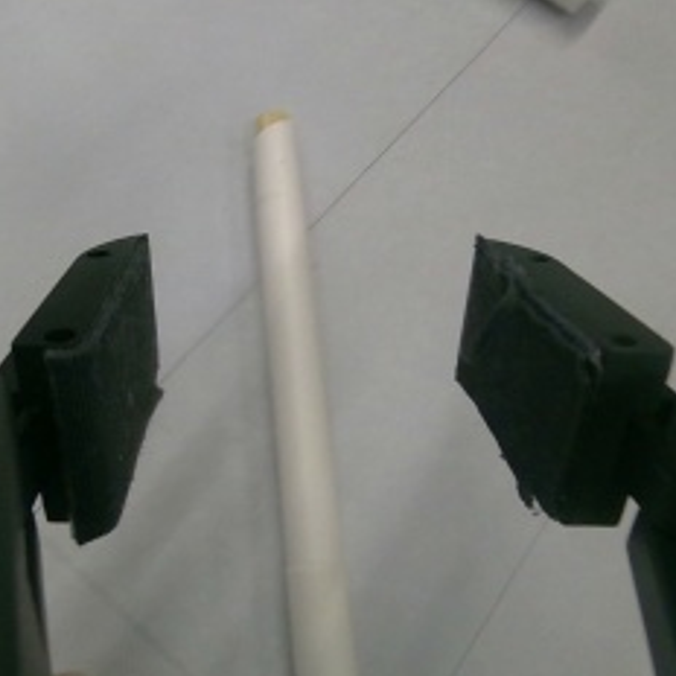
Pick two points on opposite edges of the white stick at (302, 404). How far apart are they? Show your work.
Real size ≈ 1.2 cm
Opposite edges: (273, 408), (325, 402)
Size in pixels = sqrt((325 - 273)^2 + (408 - 402)^2) = 52 px
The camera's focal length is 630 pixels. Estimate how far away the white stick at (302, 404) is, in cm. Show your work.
Distance from the camera = focal length * real size / size in pixels = 630 * 1.2 / 52 = 14.5 cm
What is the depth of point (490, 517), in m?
0.147
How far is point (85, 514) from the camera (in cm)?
8.3
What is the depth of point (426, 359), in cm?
16.0
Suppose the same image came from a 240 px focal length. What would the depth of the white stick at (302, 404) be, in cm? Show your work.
Distance from the camera = focal length * real size / size in pixels = 240 * 1.2 / 52 = 5.5 cm
